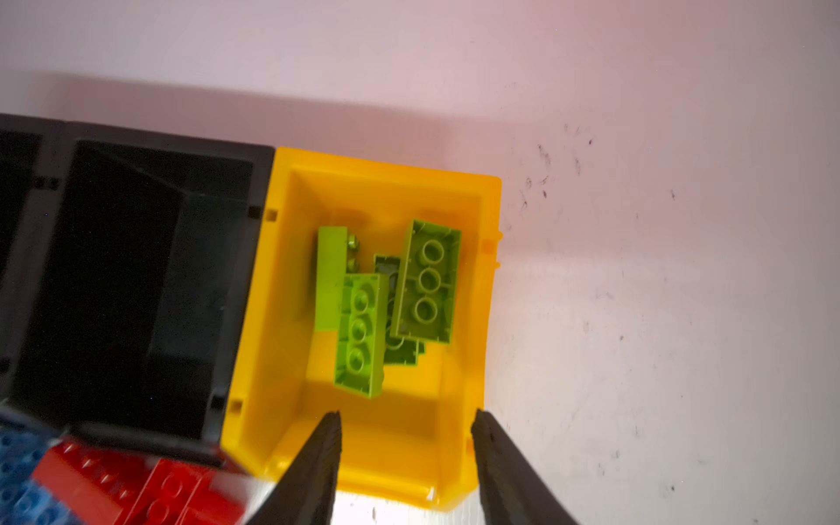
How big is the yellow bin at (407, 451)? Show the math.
True span ≈ 17.3 cm
Edges: (345, 490), (390, 165)
Apparent span = √((390 − 345)² + (490 − 165)²) = 328 px
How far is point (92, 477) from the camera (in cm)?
19.0
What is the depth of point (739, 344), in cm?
21.6
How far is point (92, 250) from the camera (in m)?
0.18
